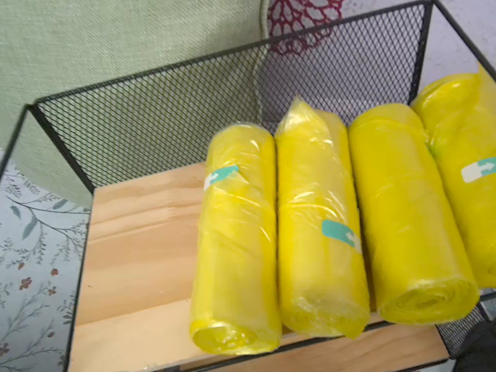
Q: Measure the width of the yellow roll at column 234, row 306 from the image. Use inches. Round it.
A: approximately 2 in
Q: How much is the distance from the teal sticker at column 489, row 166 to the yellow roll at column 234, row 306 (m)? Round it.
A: approximately 0.16 m
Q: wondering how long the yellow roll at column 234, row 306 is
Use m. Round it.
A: approximately 0.14 m
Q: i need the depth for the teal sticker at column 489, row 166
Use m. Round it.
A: approximately 0.18 m
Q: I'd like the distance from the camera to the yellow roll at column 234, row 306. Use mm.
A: approximately 165 mm
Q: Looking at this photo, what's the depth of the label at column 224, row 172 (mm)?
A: approximately 214 mm
